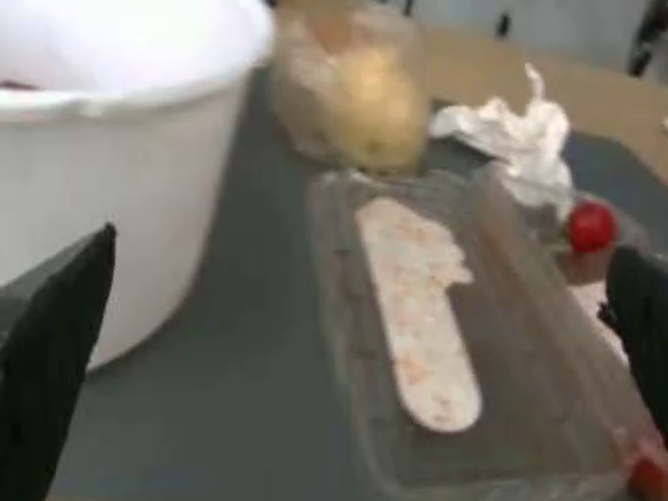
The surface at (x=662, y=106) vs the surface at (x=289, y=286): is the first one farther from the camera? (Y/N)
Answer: Y.
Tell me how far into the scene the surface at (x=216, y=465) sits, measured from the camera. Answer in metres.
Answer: 0.221
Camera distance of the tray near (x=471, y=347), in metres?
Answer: 0.300
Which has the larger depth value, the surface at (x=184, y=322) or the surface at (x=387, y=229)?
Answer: surface at (x=387, y=229)
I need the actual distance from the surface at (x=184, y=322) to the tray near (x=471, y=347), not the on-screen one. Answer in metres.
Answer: 0.131
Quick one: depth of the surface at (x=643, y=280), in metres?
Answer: 0.115
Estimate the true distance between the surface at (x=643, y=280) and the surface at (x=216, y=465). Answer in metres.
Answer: 0.152
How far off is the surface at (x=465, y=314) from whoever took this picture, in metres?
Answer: 0.317
